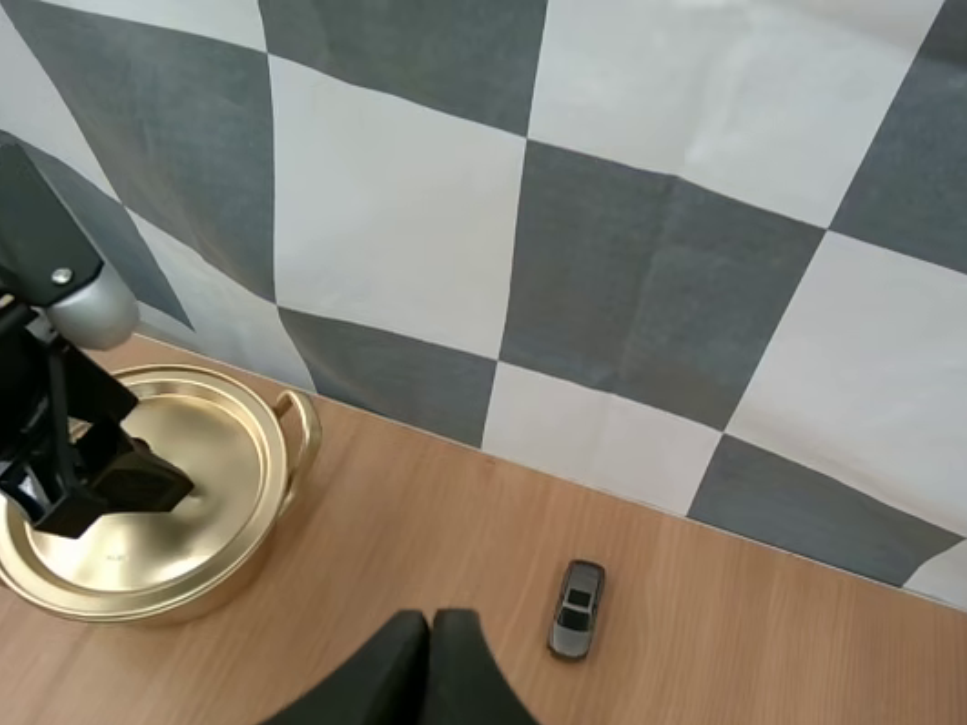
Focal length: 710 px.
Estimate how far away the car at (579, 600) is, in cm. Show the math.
Actual span: about 6.3 cm
Opposite edges: (566, 658), (588, 562)
Apparent span = sqrt((588 - 566)^2 + (658 - 562)^2) = 98 px
Distance from the camera = focal length * actual span / apparent span = 710 * 6.3 / 98 = 45.6 cm
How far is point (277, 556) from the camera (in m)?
0.47
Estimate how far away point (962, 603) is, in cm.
48.7
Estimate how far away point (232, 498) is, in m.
0.42
